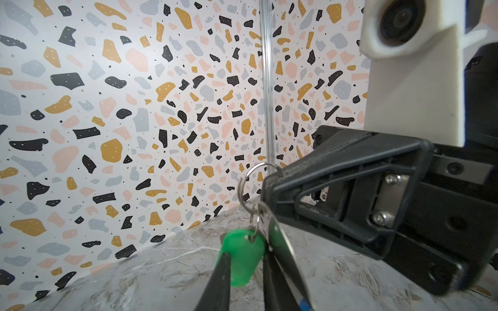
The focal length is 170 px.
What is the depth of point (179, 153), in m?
0.64
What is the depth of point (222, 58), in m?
0.68
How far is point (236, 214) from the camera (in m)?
0.75
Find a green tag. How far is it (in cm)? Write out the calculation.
Location: (246, 253)
Endpoints: (221, 246), (257, 265)
Size in the image = √((257 - 221)² + (265 - 246)²) = 41 px
Physical size ≈ 2.2 cm
Distance from the camera = focal length × physical size / size in the image = 170 × 2.2 / 41 = 9.1 cm
